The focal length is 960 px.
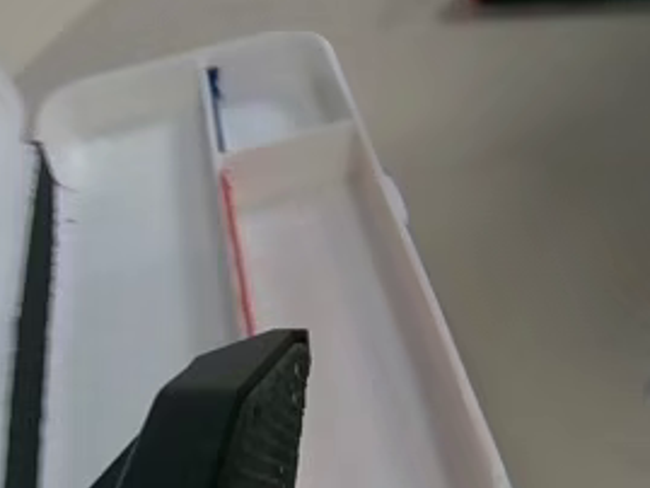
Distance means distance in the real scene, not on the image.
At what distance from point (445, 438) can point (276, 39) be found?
0.493 feet

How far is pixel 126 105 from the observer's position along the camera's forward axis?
0.943 feet

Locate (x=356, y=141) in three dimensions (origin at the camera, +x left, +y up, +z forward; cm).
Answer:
(-0.8, 2.6, 24.3)

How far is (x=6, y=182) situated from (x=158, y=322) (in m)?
0.059

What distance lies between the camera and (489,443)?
0.539ft

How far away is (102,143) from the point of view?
0.288 meters

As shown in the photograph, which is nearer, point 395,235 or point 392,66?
point 395,235

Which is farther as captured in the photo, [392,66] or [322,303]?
[392,66]

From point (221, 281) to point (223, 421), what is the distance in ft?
0.508

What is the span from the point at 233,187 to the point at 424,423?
0.092 meters

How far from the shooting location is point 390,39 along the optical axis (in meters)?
0.320

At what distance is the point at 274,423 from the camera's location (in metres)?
0.087

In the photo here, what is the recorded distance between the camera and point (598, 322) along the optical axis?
0.657 ft

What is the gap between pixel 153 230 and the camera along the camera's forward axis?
0.820 feet

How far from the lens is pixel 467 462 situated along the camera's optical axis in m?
0.168

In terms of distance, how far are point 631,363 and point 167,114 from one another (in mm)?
160

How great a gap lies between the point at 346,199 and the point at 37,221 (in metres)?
0.076

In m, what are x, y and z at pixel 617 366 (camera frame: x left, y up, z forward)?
(-0.060, -0.025, 0.189)

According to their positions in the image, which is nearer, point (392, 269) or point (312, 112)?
point (392, 269)

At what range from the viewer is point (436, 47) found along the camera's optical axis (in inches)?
12.23

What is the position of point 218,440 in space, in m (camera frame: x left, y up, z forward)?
(0.008, -0.015, 0.073)
